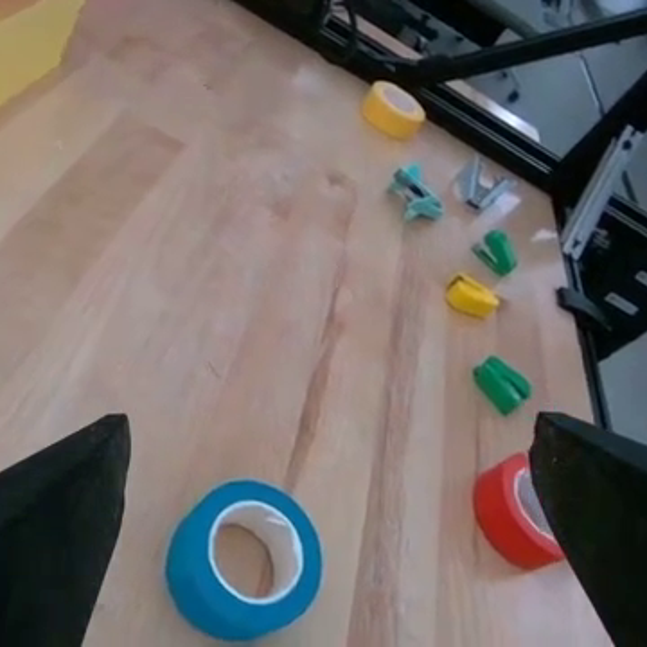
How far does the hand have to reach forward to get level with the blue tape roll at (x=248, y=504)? 112 millimeters
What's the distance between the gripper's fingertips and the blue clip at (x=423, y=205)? 427 millimeters
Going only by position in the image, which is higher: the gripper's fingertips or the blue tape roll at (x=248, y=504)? the gripper's fingertips
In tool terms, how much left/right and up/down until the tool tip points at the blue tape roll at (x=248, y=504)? 20 millimeters left, then 100 millimeters down
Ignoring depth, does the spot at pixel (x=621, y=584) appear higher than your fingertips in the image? no
